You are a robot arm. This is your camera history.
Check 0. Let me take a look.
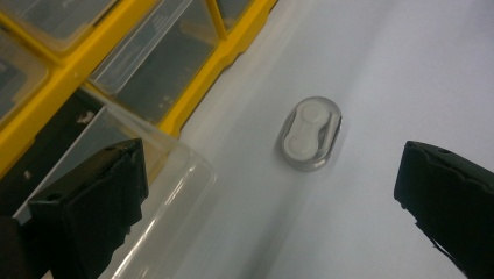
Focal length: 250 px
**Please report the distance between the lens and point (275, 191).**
211 millimetres.

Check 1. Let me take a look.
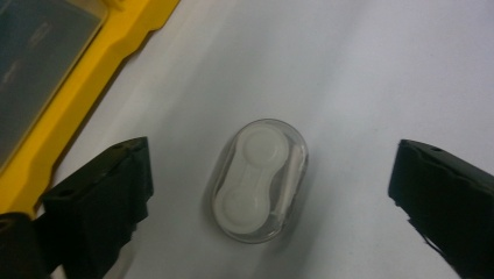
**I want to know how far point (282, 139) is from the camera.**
130 millimetres.

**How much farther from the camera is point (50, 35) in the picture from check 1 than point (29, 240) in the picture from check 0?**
68 millimetres.

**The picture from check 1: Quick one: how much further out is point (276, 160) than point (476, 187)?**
67 millimetres.

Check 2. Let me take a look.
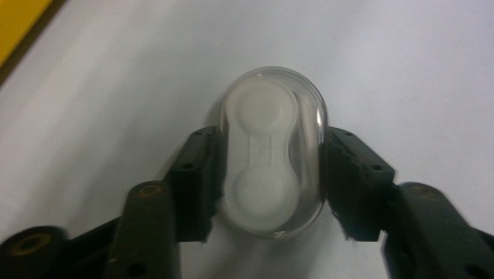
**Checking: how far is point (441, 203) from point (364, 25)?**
91 millimetres.

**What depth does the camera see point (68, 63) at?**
115 millimetres.

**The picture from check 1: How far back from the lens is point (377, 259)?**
130 millimetres.

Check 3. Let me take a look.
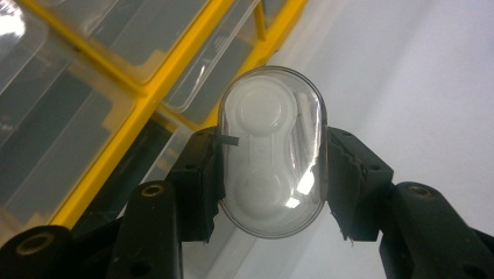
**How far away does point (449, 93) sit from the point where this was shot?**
244 millimetres.

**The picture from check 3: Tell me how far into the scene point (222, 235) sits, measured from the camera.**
243 millimetres.

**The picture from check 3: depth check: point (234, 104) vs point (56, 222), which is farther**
Point (56, 222).

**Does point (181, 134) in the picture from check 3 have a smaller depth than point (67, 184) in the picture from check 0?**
No.

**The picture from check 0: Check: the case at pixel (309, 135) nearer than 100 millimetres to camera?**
No.

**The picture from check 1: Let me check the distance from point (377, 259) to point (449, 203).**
79 millimetres.

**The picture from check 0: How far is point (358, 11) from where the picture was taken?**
271 millimetres.

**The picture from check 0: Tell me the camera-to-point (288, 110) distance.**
238 millimetres.

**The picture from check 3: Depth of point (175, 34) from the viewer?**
158 millimetres.

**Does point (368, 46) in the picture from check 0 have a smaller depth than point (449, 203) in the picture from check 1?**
No.

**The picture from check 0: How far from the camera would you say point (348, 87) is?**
237 millimetres.

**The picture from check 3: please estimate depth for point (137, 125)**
155 millimetres.

